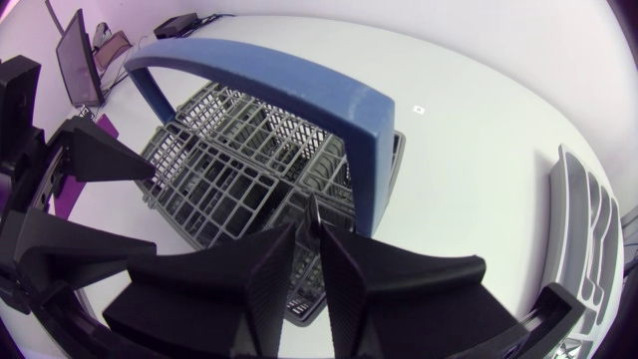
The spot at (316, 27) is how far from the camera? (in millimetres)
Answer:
512mm.
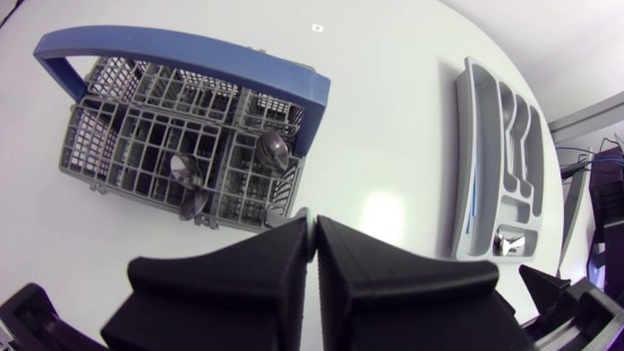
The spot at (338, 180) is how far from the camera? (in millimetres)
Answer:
331mm.
